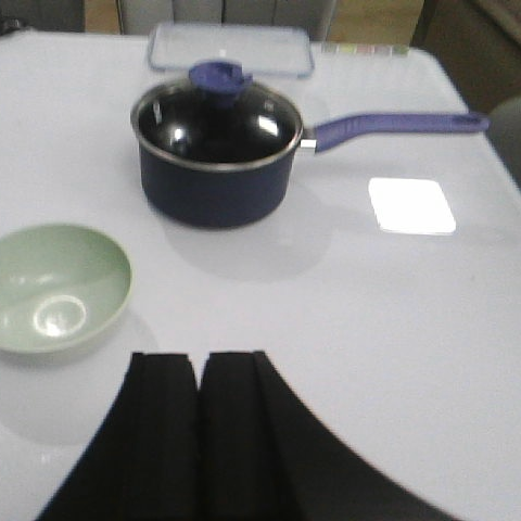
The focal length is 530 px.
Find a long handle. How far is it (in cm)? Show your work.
Location: (333, 132)
Edge pixels: (312, 136), (483, 115)
Span in pixels = √((483 − 312)² + (136 − 115)²) = 172 px
True span ≈ 16.4 cm
Distance = focal length × true span / span in pixels = 530 × 16.4 / 172 = 50.5 cm
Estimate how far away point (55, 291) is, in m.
0.485
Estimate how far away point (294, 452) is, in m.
0.080
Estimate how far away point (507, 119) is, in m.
0.694
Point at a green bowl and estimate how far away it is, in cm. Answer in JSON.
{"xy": [48, 287], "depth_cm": 48.9}
